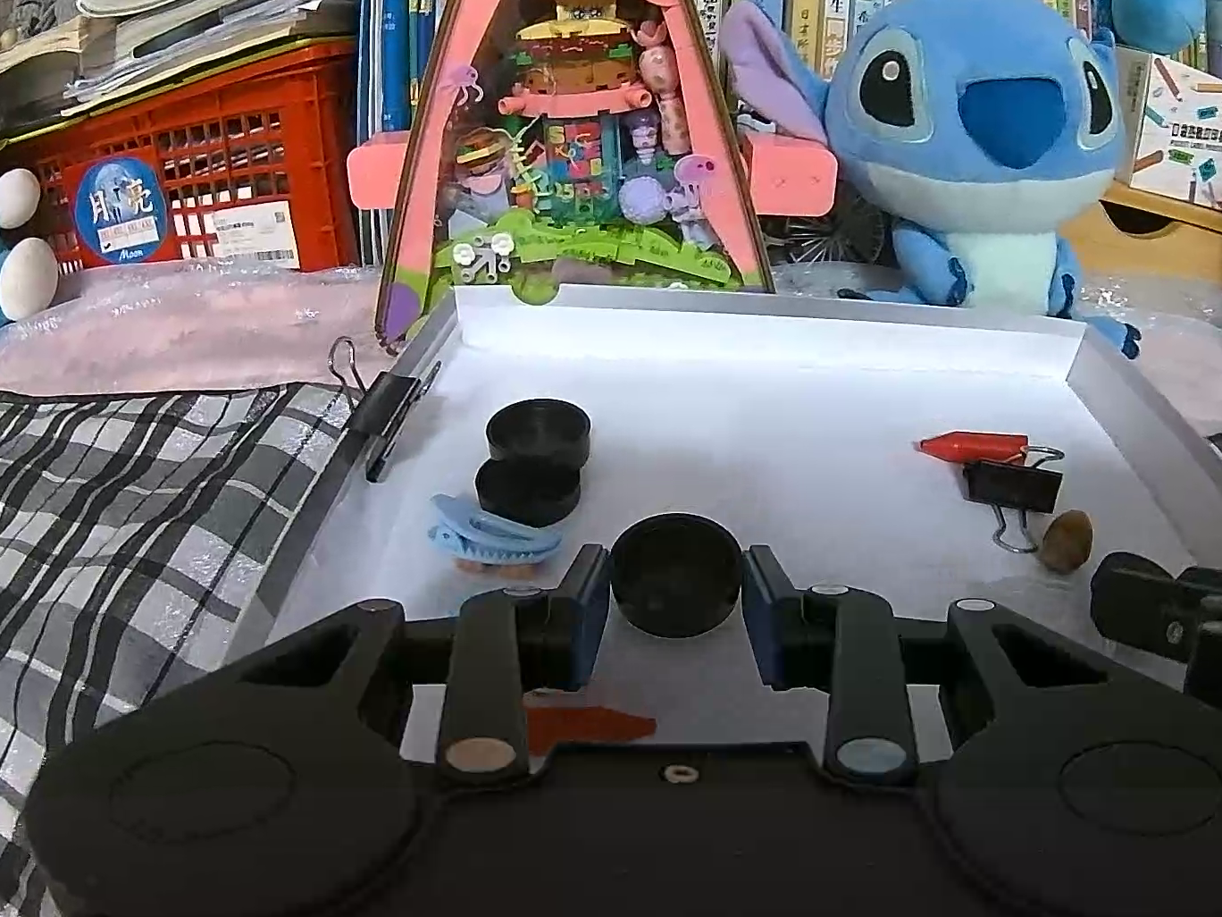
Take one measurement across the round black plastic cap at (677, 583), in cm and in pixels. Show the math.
Real size ≈ 3.1 cm
Edge pixels: (677, 513), (677, 638)
Apparent size = 638 - 513 = 125 px
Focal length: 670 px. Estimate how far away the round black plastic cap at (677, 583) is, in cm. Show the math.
Distance from the camera = focal length × real size / apparent size = 670 × 3.1 / 125 = 16.6 cm
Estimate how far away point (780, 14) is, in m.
0.351
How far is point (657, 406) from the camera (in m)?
0.245
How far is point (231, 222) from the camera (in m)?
0.326
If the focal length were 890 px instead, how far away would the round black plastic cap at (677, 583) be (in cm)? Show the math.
Distance from the camera = focal length × real size / apparent size = 890 × 3.1 / 125 = 22.1 cm
